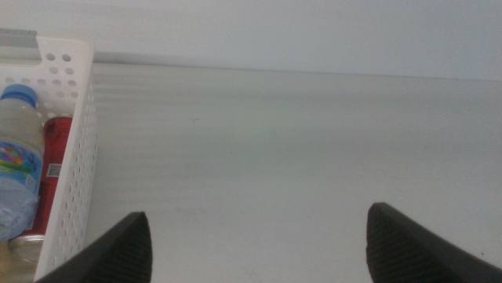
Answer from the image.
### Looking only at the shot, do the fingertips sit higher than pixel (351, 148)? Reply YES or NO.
NO

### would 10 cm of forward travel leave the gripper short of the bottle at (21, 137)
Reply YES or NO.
YES

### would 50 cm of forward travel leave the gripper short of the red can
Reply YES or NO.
NO

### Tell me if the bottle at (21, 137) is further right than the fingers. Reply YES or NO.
NO

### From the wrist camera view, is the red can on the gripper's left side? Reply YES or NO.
YES

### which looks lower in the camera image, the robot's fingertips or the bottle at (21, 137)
the robot's fingertips

